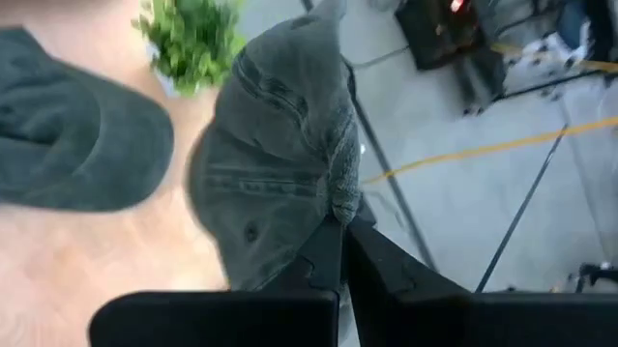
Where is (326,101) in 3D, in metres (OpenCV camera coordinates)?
(0.006, -0.024, 0.107)

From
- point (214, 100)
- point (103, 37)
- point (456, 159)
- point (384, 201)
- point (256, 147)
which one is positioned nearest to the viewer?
point (256, 147)

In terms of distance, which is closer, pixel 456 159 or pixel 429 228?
pixel 429 228

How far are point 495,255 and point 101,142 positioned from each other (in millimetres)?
3247

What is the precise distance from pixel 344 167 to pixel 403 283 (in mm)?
50

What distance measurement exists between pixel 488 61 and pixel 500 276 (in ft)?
6.309

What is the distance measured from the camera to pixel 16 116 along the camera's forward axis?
289 millimetres

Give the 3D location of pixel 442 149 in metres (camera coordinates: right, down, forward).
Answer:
(1.022, -0.184, 2.376)

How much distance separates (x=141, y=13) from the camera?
1.326 feet

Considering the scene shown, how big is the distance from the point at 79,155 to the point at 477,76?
2.617 m

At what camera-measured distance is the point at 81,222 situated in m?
0.344

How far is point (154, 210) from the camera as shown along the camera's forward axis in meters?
0.391

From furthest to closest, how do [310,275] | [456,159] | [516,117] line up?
1. [516,117]
2. [456,159]
3. [310,275]

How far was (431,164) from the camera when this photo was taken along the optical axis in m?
2.293

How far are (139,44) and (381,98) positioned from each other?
5.736 feet

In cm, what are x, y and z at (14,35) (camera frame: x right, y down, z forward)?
(-29.4, -13.8, 31.0)

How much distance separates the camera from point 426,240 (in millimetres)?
2172

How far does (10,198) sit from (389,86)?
6.585ft

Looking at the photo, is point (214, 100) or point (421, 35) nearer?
point (214, 100)

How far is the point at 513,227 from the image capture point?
10.061ft

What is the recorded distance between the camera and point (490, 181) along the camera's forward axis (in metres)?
2.885

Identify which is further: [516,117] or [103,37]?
[516,117]

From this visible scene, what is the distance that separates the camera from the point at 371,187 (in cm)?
188.0
